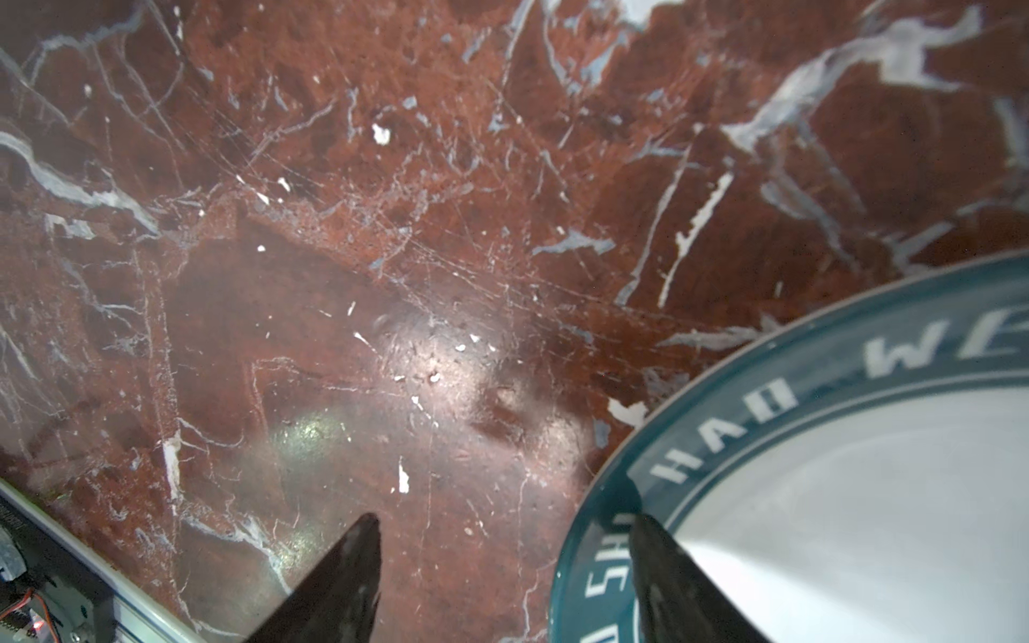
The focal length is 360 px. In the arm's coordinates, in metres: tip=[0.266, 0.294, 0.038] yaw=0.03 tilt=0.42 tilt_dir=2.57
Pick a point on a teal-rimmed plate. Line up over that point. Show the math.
Teal-rimmed plate: at (835, 502)
Spot straight below the gripper: (526, 467)
Gap right in the image ≈ 0.078 m
Gap up in the image ≈ 0.012 m (as if seen from straight overhead; perspective puts the point's pixel below the landing spot)
Image right, in the arm's axes = (cos(yaw), sin(yaw)) = (cos(0.03), sin(0.03)) = (1.000, 0.030)
Image up, in the arm's axes = (-sin(yaw), cos(yaw)) = (-0.030, 1.000)
Move = gap right × image right + gap up × image up = 0.078 × (1.000, 0.030) + 0.012 × (-0.030, 1.000) = (0.078, 0.014) m
Goal = tip + move = (0.266, 0.294) + (0.078, 0.014) = (0.344, 0.308) m
Distance to move = √(0.078² + 0.014²) = 0.079 m
Lined up before the move (within 0.02 m)? 0.079 ≥ 0.02, so no
